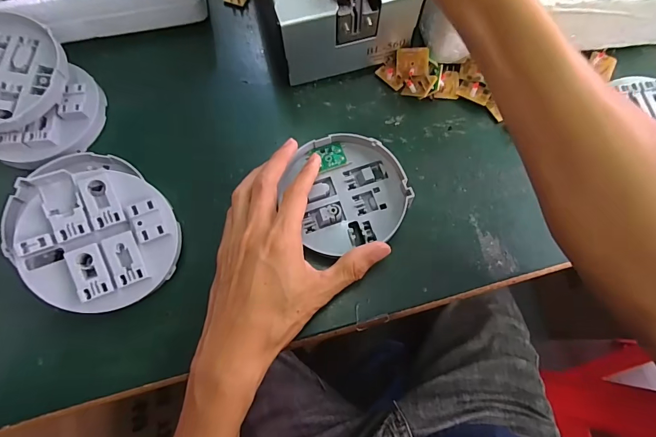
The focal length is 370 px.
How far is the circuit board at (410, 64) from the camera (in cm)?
35.3
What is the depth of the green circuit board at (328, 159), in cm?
32.0
